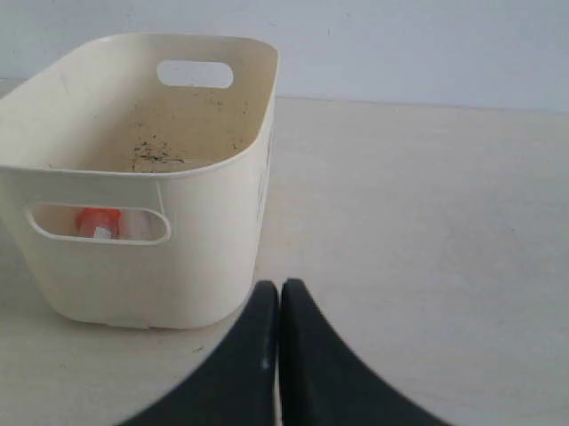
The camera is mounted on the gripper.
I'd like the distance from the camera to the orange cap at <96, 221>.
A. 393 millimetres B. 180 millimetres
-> A
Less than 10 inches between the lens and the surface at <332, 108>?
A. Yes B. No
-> B
